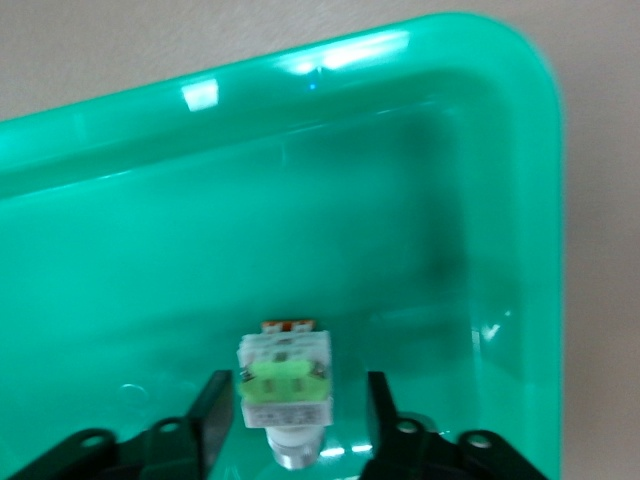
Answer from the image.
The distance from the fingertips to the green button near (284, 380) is 1.4cm.
